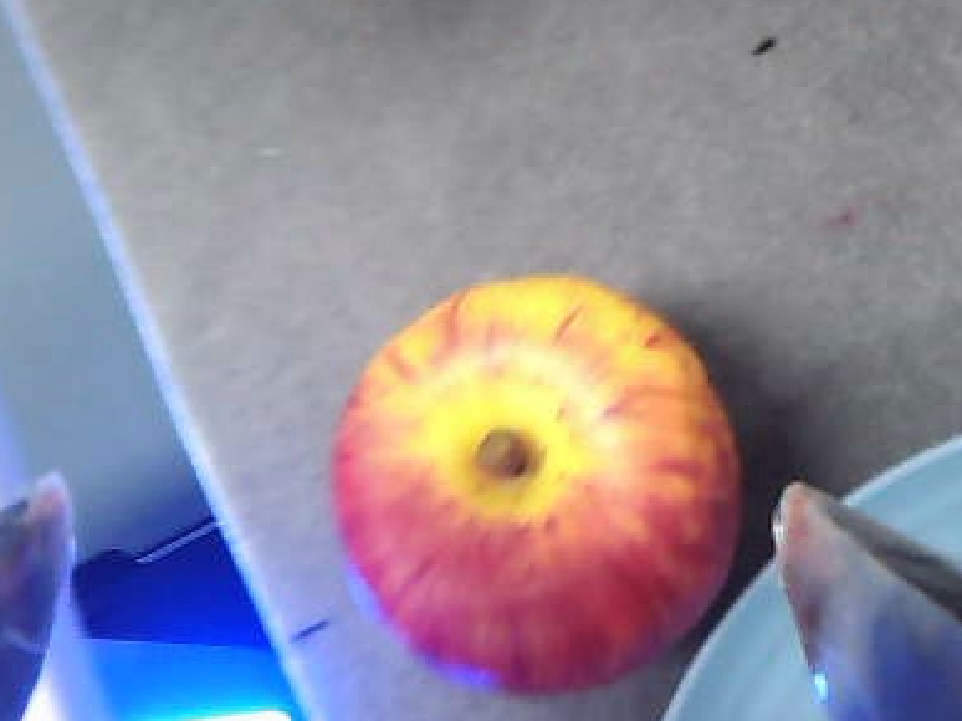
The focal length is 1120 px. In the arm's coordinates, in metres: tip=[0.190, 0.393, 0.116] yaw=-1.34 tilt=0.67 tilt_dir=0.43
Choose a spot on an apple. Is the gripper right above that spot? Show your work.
Apple: at (535, 478)
Where the gripper would land: (472, 546)
Gap right in the picture: about 0.011 m
Gap up in the picture: about 0.010 m
Picture right, in the arm's axes = (cos(yaw), sin(yaw)) = (cos(-1.34), sin(-1.34)) = (0.229, -0.973)
Picture up, in the arm's axes = (-sin(yaw), cos(yaw)) = (0.973, 0.229)
Move = gap right * picture right + gap up * picture up = 0.011 * (0.229, -0.973) + 0.010 * (0.973, 0.229) = (0.012, -0.008) m
Goal = tip + move = (0.190, 0.393) + (0.012, -0.008) = (0.202, 0.385) m
Length of the move = sqrt(0.012^2 + (-0.008)^2) = 0.014 m
Lined up (within 0.02 m)? 0.014 < 0.02, so yes
